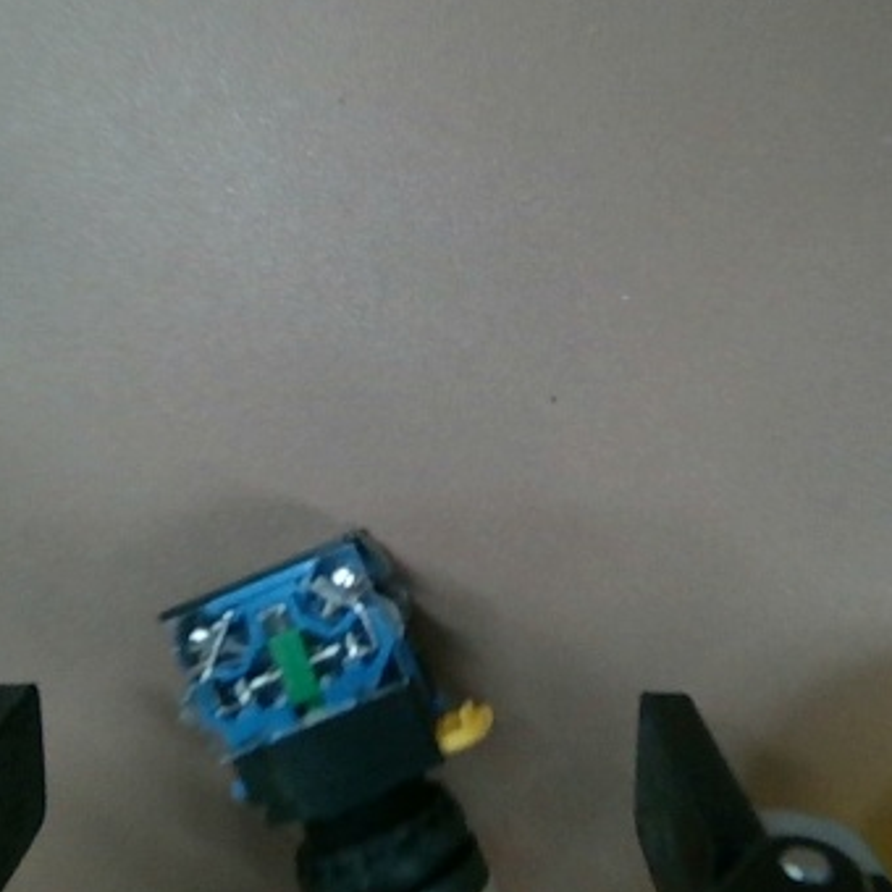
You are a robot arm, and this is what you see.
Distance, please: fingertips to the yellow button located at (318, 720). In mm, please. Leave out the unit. 12
